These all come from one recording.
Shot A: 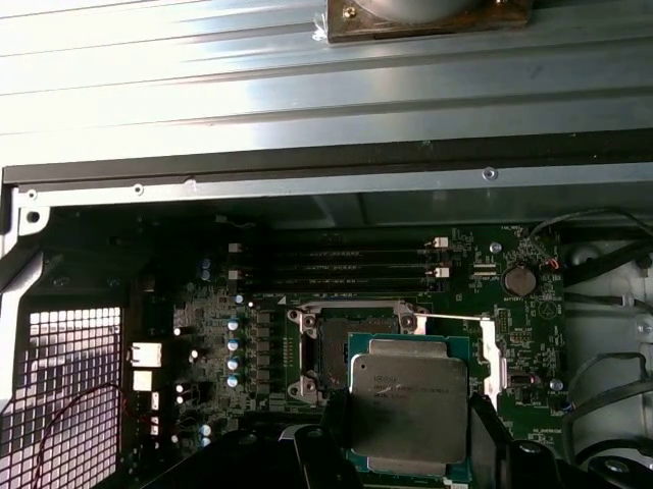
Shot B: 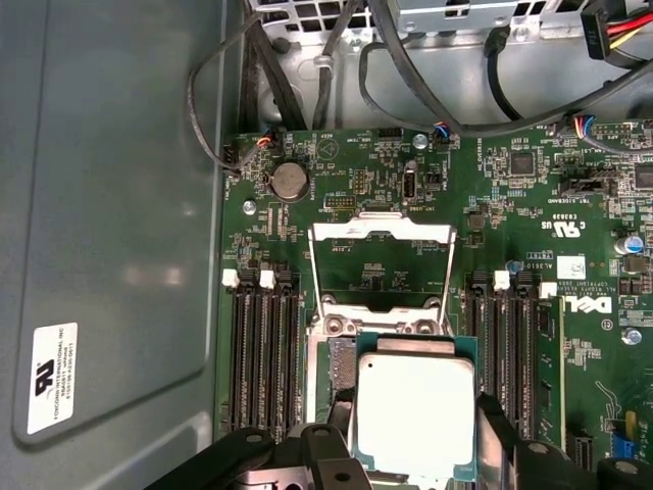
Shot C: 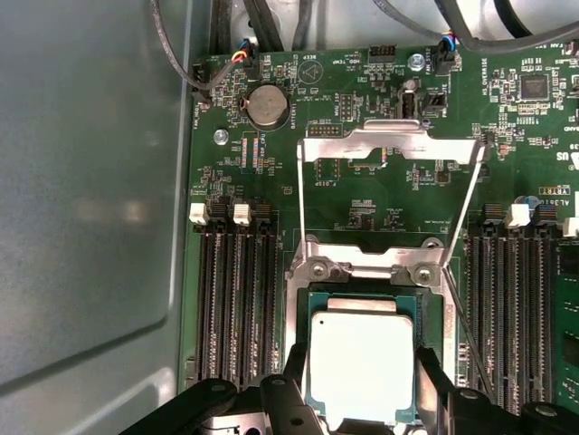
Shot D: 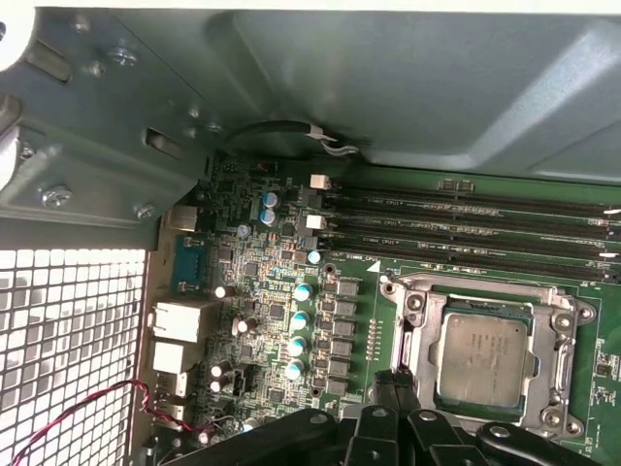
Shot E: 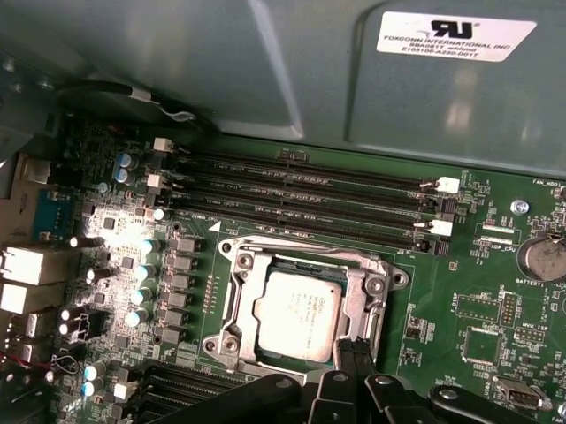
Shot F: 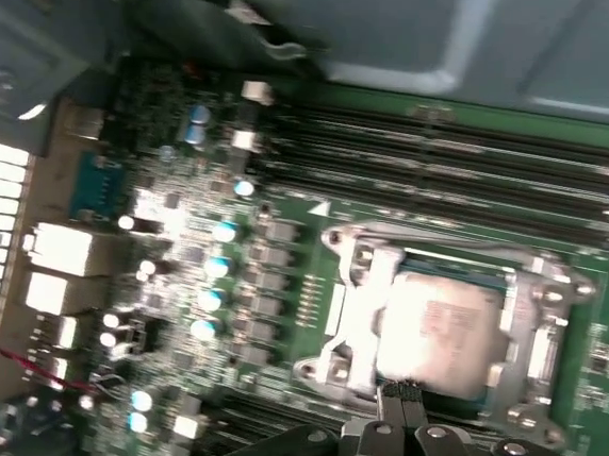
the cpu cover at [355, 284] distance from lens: 6.5 inches
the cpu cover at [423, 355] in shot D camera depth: 7.4 inches
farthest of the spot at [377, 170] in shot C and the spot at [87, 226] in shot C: the spot at [377, 170] in shot C
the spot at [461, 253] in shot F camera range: 6.3 inches
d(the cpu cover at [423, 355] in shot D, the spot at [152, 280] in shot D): 5.4 inches
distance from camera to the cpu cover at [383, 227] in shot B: 6.5 inches
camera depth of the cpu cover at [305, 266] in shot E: 7.4 inches
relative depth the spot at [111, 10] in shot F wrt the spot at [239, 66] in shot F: -1.5 inches
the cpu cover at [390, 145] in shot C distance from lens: 4.7 inches
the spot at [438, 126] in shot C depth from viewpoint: 6.5 inches
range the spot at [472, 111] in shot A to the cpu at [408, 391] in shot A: 9.8 inches
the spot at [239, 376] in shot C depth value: 6.7 inches
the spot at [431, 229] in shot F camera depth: 6.4 inches
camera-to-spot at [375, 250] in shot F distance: 6.4 inches
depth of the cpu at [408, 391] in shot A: 5.6 inches
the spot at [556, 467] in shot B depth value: 3.7 inches
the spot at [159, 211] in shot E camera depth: 7.7 inches
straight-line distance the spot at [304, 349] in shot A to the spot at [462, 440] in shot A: 6.8 inches
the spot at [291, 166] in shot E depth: 7.5 inches
